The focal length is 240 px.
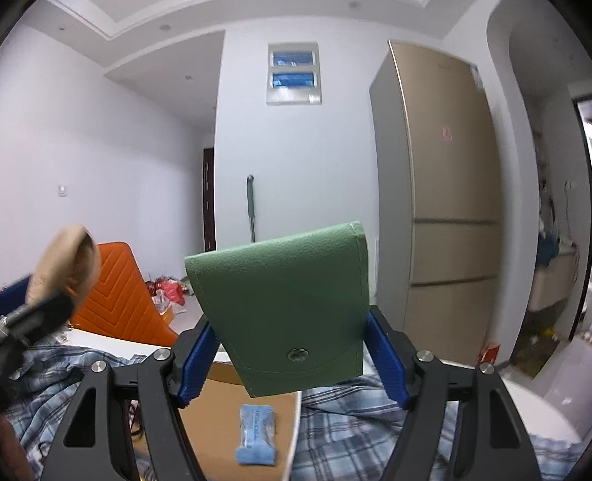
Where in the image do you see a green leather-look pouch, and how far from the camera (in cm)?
(288, 308), 9.1 cm

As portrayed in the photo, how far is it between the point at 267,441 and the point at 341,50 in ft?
5.892

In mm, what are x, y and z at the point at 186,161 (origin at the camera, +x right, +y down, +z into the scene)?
(-1721, -1265, 3296)

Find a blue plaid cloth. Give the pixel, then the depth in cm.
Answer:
[349, 423], 22.8 cm

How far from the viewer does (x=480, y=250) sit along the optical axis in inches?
31.38

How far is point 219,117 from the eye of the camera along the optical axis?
125.4 centimetres

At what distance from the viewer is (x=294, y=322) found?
0.094 m

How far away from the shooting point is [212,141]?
12.549ft

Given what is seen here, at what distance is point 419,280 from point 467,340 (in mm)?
484

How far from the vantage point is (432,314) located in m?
0.842

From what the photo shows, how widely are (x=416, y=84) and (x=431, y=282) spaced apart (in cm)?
81.9

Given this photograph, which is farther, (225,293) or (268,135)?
(268,135)

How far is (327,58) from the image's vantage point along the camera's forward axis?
1179 mm

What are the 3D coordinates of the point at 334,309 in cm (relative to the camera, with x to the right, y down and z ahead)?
(1.6, 2.8, 9.4)

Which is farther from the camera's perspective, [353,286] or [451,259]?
[451,259]

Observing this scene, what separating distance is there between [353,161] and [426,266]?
2.406 ft

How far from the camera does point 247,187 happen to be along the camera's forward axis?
1.290 metres

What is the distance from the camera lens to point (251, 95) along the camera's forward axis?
4.040 ft

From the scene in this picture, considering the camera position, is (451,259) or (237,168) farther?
(237,168)
